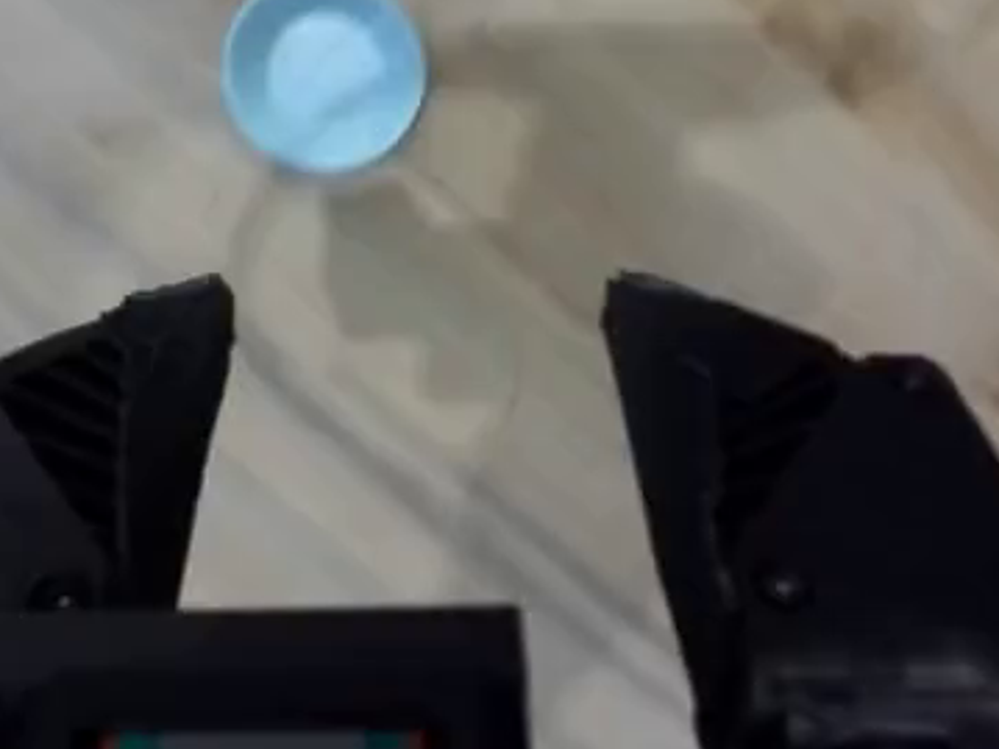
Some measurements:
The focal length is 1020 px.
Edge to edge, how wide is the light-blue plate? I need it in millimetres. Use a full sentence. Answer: From the image, the width of the light-blue plate is estimated at 77 millimetres.
